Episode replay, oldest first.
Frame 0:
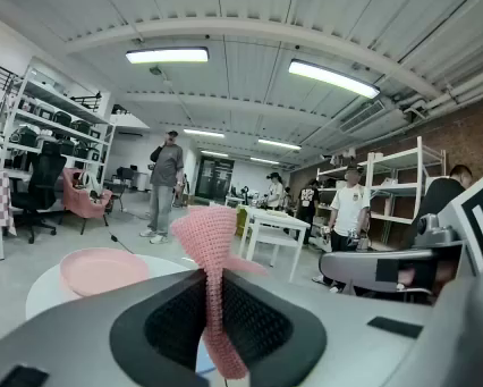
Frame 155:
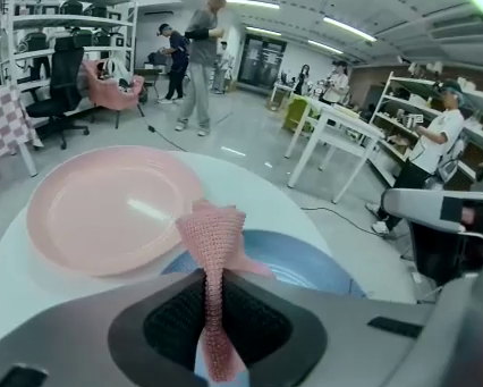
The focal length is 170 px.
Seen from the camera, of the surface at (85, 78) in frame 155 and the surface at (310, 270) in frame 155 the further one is the surface at (85, 78) in frame 155.
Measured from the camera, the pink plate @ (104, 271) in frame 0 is 0.38 m away.
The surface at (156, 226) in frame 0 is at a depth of 2.45 m.
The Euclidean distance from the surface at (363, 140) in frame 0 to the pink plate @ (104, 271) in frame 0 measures 4.81 m.
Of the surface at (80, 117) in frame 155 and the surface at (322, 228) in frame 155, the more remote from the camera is the surface at (80, 117) in frame 155.
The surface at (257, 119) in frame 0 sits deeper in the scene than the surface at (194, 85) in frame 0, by 1.19 m.
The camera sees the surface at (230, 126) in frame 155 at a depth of 2.59 m.
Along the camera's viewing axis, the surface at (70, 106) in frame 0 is 1.69 m out.
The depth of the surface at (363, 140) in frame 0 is 3.61 m.
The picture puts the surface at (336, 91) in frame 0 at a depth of 2.54 m.
